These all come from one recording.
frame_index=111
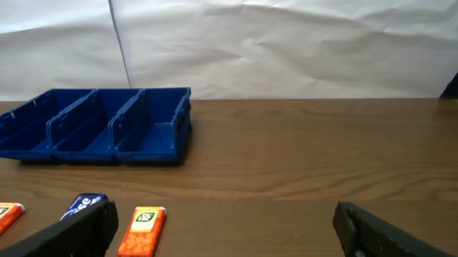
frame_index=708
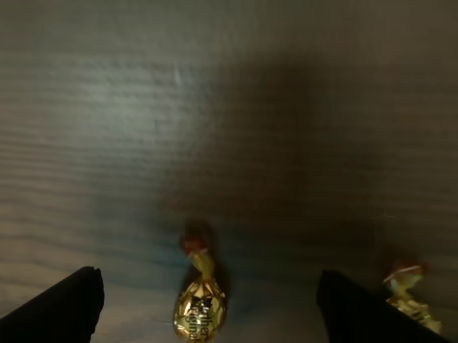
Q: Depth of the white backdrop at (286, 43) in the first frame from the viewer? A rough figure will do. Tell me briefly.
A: Somewhere near 532 mm.
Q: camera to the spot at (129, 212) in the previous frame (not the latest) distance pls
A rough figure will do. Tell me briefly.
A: Estimated at 308 mm.
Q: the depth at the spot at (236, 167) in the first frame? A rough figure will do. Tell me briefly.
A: About 385 mm.
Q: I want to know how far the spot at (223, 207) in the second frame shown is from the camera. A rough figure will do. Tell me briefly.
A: Around 123 mm.
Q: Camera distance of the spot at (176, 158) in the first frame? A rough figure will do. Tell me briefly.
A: Roughly 366 mm.
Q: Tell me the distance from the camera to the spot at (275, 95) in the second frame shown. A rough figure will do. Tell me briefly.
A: Approximately 116 mm.
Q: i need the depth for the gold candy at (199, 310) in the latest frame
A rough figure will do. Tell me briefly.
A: Approximately 123 mm.
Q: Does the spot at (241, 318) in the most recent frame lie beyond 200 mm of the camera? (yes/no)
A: no
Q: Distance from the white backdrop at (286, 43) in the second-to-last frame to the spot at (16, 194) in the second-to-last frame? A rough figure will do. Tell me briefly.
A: Best guess: 565 mm.
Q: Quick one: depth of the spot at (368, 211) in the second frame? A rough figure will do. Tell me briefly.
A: The depth is 124 mm.
